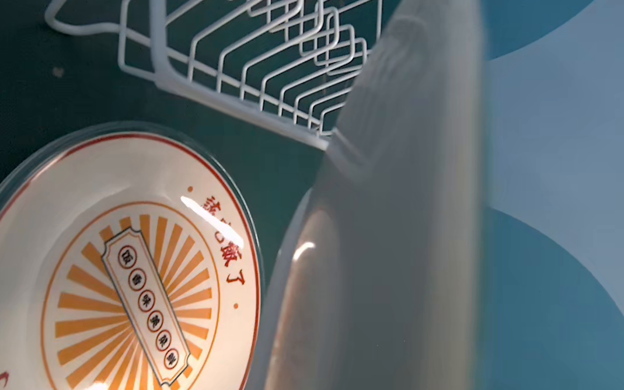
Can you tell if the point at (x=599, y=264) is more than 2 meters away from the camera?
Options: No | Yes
No
